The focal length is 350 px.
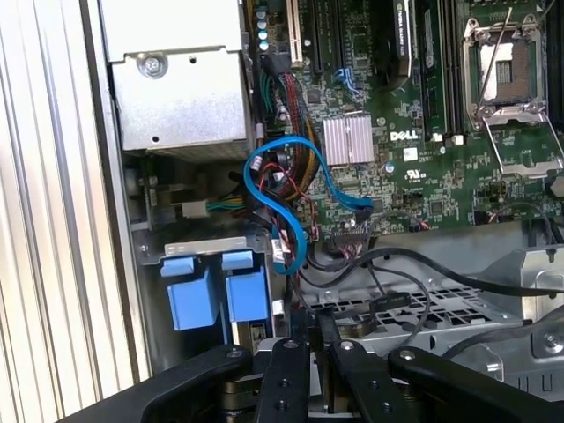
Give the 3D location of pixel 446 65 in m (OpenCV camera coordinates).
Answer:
(0.147, -0.134, 0.308)

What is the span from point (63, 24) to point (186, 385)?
36.4 cm

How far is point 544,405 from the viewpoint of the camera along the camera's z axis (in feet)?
0.259

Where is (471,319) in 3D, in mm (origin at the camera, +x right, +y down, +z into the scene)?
(151, 82, 274)

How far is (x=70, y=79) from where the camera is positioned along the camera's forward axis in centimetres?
32.3

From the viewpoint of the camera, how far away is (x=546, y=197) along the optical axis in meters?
0.341

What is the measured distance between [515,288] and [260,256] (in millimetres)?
204

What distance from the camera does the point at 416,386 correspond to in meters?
0.102

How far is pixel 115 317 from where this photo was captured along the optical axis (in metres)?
0.338

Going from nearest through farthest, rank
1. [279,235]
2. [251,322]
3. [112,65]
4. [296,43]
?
[112,65], [251,322], [279,235], [296,43]

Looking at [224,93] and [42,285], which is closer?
[224,93]

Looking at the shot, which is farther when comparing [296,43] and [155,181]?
[296,43]

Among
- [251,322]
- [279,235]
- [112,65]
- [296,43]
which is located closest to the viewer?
[112,65]

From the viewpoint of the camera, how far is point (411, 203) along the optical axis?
1.093 ft

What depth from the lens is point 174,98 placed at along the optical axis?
0.172 metres

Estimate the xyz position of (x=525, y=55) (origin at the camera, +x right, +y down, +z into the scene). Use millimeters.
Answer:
(231, -151, 326)

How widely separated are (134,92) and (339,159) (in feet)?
0.631

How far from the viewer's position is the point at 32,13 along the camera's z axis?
1.039ft

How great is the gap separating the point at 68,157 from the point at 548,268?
418 mm

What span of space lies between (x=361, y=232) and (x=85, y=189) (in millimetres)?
266

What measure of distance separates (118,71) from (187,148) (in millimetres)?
48

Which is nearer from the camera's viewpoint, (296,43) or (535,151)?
(296,43)

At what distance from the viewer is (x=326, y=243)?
336mm
